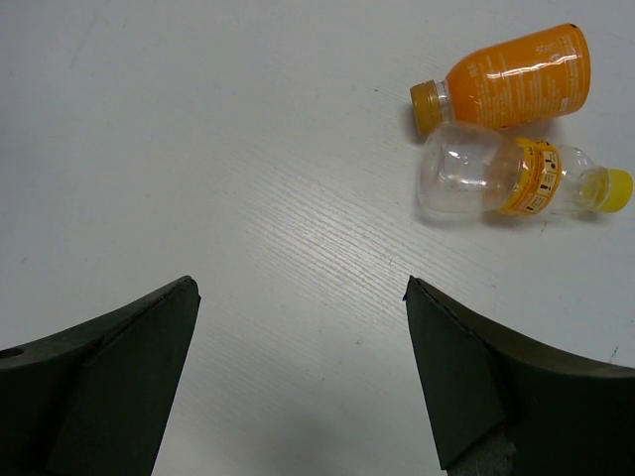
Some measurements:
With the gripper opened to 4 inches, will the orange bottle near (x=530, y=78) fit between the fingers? Yep.
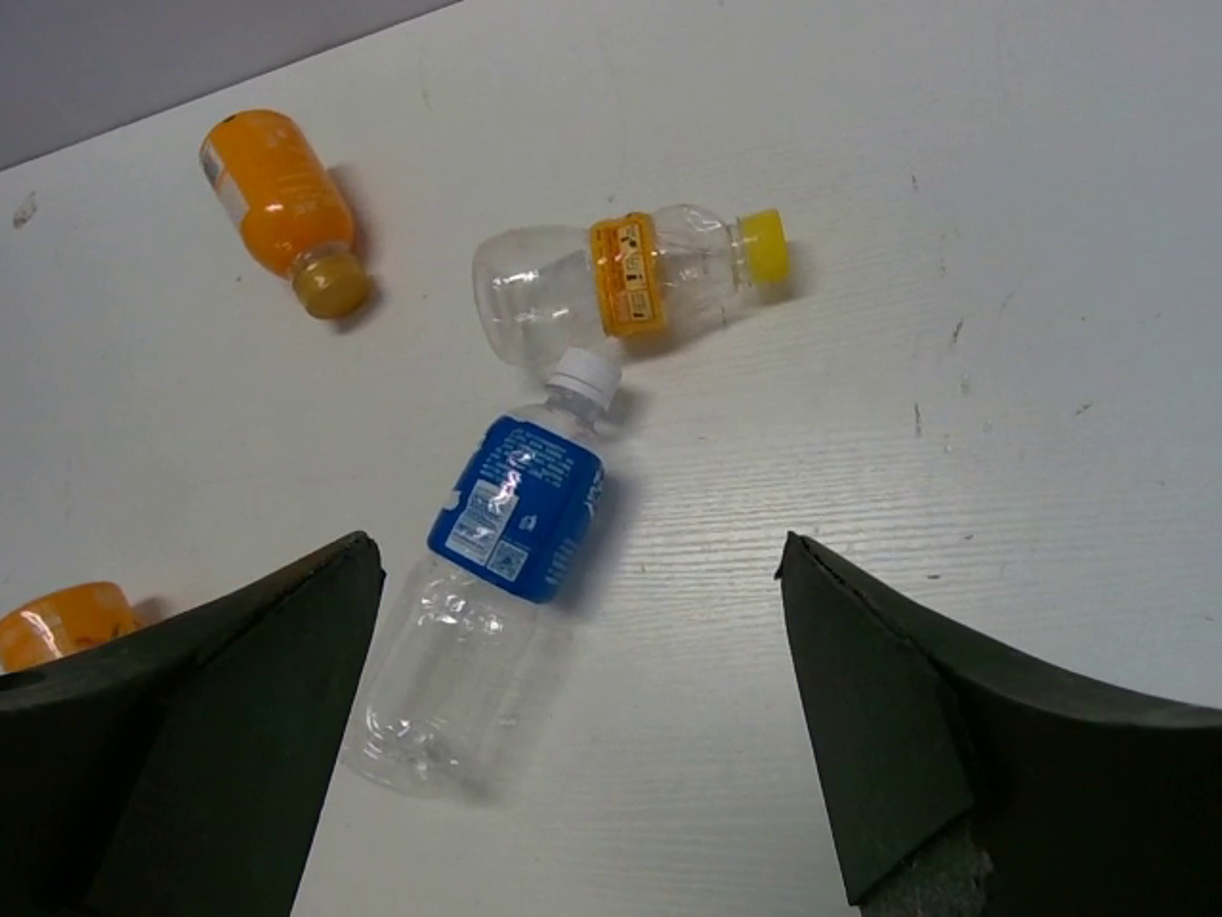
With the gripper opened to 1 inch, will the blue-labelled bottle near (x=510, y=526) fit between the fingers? Nope.
